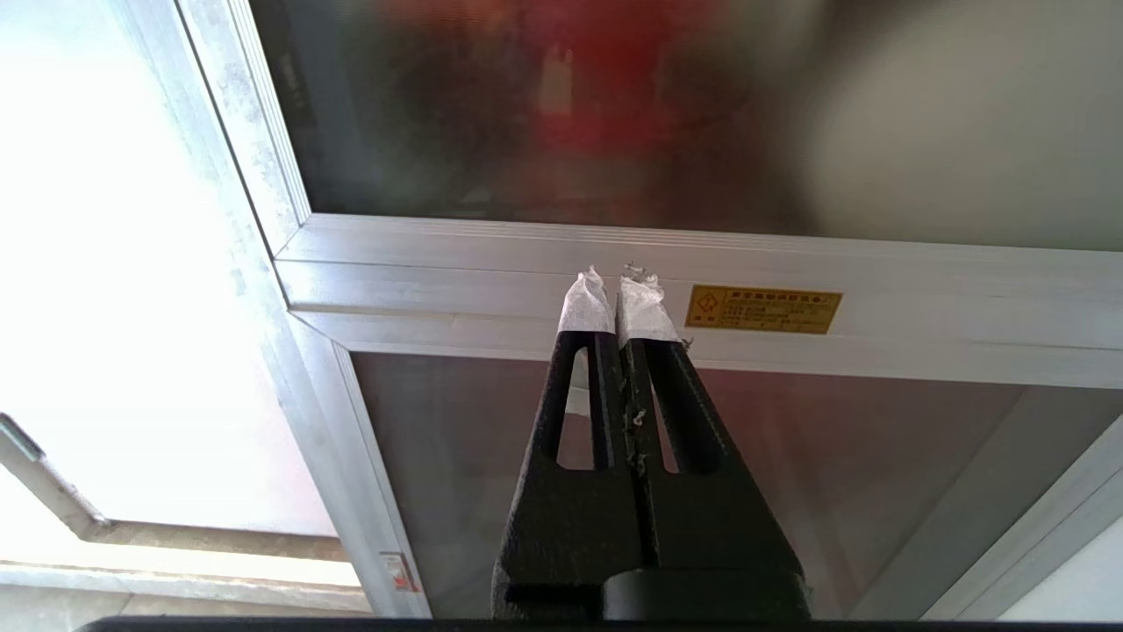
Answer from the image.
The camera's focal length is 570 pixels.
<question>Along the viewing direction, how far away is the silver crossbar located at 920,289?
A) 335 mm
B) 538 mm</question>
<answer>A</answer>
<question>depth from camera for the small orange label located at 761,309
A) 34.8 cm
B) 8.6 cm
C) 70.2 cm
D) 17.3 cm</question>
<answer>A</answer>
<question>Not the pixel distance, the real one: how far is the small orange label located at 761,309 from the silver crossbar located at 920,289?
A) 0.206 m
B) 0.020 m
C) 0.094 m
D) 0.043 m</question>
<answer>C</answer>
